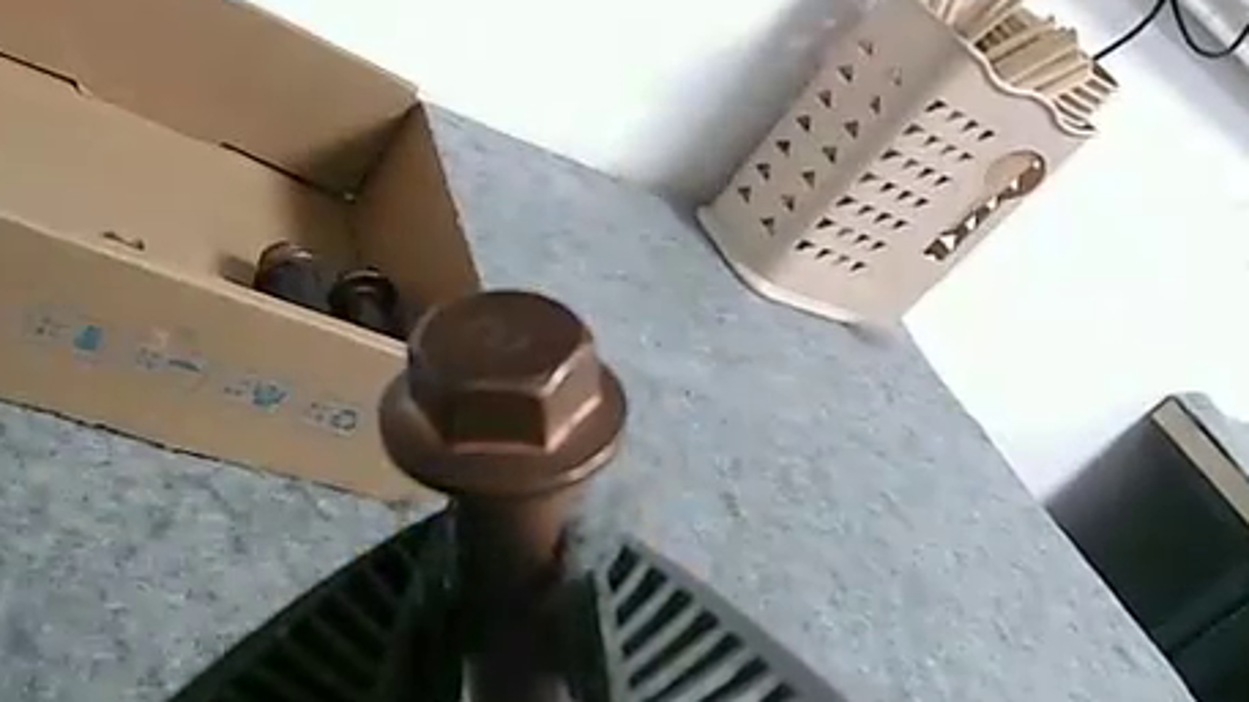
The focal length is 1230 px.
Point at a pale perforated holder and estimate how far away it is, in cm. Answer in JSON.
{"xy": [903, 148], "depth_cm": 62.1}
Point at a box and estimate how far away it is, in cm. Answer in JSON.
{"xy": [69, 299], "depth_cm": 26.7}
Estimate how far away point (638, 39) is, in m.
0.603
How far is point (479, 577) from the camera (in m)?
0.112
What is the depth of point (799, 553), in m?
0.471
